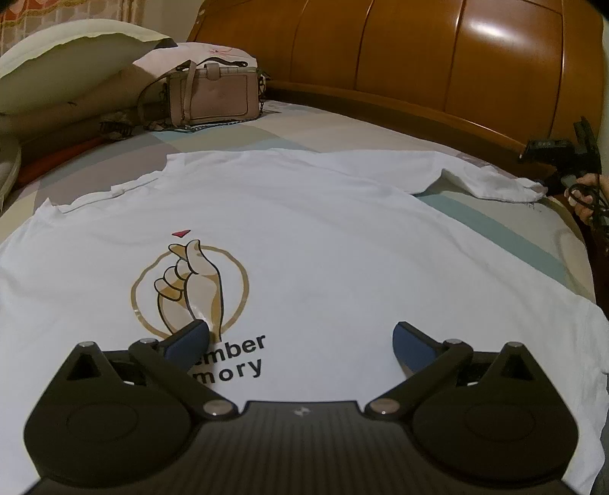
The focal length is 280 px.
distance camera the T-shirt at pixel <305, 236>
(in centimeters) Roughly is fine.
about 22 cm
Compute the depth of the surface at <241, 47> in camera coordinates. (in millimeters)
about 896 mm
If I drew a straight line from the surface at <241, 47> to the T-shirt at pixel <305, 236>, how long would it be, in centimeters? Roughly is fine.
about 109 cm
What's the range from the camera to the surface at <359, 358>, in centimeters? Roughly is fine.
about 14 cm
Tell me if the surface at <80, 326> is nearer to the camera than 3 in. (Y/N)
N
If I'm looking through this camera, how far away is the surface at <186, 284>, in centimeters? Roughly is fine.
about 17 cm
